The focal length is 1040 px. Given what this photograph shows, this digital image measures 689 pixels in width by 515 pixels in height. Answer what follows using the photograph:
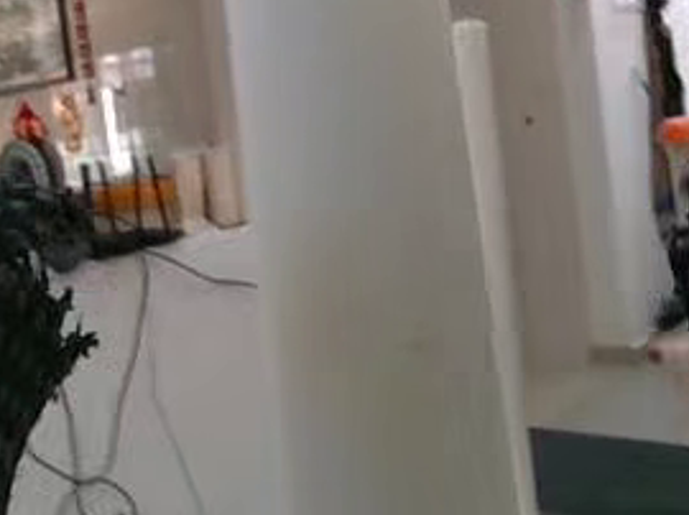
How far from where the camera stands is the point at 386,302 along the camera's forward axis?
10.7 centimetres

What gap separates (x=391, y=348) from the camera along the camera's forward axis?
0.107 m

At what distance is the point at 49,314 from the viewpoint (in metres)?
0.089

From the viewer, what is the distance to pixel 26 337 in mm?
85

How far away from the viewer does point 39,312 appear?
0.285 ft

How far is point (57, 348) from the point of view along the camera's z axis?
0.300 ft

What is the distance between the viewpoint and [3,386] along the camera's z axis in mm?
80
